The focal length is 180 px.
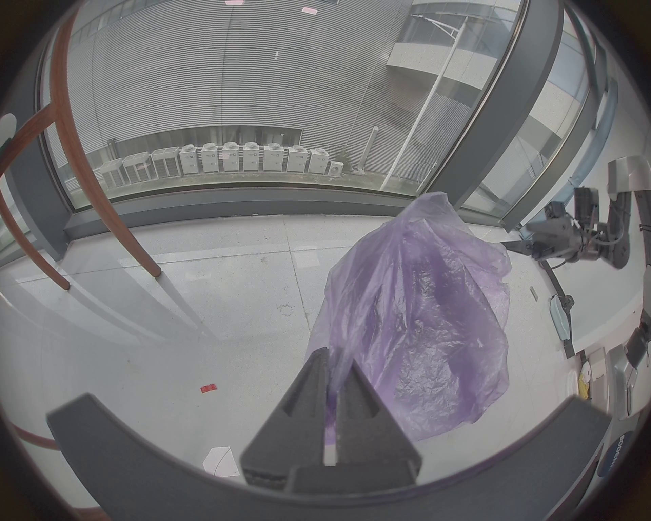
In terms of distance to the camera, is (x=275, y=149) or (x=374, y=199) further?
(x=374, y=199)

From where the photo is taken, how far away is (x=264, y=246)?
436 millimetres

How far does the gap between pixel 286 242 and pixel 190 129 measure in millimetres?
378

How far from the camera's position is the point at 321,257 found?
46.5cm

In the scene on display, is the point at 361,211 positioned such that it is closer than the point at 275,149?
No

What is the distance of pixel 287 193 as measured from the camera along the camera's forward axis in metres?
0.496

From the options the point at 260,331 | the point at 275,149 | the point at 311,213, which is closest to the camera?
the point at 260,331

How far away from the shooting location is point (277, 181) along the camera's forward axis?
0.495m

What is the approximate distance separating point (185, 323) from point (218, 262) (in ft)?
0.509

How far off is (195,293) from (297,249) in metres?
0.265

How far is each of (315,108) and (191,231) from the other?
0.447m

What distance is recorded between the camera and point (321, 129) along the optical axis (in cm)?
40.1

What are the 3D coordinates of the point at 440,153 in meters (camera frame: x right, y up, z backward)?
(0.454, 0.420, -0.550)

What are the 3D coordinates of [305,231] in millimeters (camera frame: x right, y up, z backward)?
(-58, 83, -501)

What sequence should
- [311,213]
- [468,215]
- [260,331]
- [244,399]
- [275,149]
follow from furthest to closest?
[468,215] → [311,213] → [275,149] → [260,331] → [244,399]

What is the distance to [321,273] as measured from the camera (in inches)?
17.17

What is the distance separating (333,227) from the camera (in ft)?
1.796

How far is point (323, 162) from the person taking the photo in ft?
1.595

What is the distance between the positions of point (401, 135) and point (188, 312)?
74.5cm

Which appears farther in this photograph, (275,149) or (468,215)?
(468,215)

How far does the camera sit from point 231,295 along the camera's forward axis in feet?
1.119

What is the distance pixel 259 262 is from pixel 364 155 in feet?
1.471

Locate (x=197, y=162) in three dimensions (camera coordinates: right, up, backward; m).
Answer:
(-0.334, 0.255, -0.360)
